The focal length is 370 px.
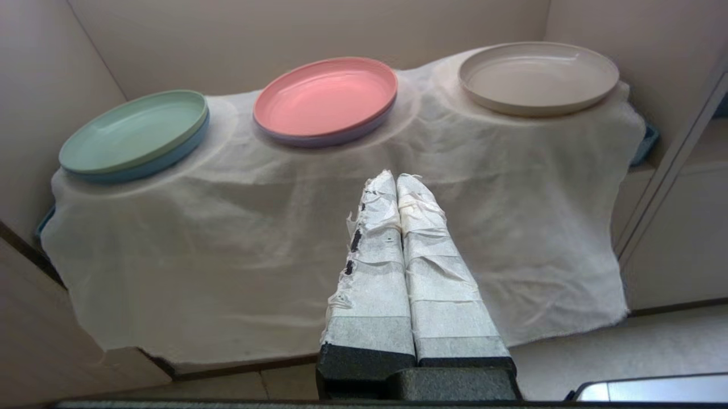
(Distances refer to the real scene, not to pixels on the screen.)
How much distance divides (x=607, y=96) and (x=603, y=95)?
17 mm

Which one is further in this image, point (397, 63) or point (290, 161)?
point (397, 63)

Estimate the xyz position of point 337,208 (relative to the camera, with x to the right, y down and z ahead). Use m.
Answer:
(-0.033, -0.002, 0.437)

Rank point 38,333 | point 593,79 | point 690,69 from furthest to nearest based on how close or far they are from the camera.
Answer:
1. point 38,333
2. point 593,79
3. point 690,69

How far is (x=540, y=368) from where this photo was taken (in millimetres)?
695

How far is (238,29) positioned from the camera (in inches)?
24.86

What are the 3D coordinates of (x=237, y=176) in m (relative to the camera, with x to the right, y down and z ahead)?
(-0.152, -0.040, 0.438)

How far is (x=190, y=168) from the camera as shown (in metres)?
0.444

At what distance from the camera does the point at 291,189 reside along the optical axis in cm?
43.5

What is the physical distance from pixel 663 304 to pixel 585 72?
48.7 cm

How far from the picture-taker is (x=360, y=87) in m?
0.506

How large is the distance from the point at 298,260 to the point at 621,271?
1.721 ft

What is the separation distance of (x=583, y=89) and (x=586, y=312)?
0.284m

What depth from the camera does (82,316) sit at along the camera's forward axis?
0.478 m

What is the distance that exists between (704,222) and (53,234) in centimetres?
87.8

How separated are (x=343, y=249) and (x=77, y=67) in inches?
20.82

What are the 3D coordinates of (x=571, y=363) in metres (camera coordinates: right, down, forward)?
(0.387, 0.289, 0.689)

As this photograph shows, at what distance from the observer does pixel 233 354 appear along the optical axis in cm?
48.4

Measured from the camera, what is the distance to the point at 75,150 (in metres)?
0.468

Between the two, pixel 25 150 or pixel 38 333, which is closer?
pixel 25 150

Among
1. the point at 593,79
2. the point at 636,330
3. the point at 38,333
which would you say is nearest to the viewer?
the point at 593,79

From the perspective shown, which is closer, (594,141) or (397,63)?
(594,141)

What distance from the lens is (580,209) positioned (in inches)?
18.03
